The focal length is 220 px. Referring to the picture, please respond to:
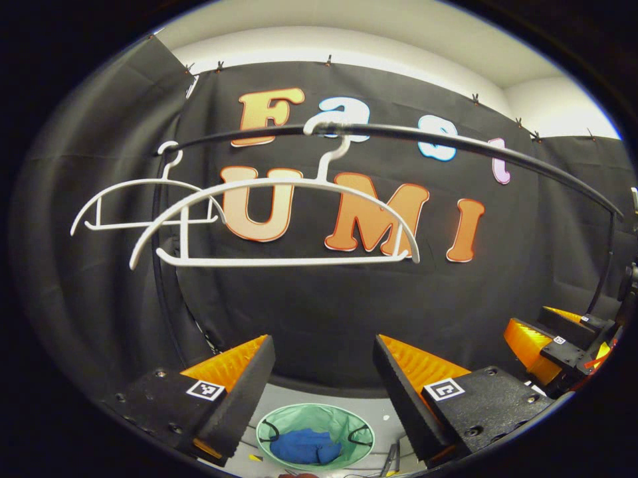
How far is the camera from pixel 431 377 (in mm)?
74

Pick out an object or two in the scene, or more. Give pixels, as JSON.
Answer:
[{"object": "green mesh hamper", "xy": [316, 429]}, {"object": "black rail", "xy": [434, 140]}]

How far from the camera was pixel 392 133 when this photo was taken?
0.453 feet

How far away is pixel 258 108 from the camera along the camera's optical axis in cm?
61.9

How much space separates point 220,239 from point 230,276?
0.159 meters

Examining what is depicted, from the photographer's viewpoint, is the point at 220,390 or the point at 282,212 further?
the point at 282,212

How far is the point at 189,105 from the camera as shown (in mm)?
623

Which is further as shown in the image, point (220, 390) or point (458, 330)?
point (458, 330)

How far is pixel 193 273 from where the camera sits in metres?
0.770

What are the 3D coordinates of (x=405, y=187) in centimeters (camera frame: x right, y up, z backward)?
(28.0, 19.1, -63.0)

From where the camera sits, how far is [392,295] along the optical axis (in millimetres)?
679

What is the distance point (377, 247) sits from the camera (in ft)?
2.282

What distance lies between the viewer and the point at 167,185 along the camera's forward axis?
68.8 centimetres

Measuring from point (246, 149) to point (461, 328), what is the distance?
3.855 ft

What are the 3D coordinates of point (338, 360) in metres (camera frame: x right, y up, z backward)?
(0.075, -0.561, -0.729)

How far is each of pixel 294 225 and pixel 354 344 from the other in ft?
1.818

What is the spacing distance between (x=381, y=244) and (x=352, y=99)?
2.014ft
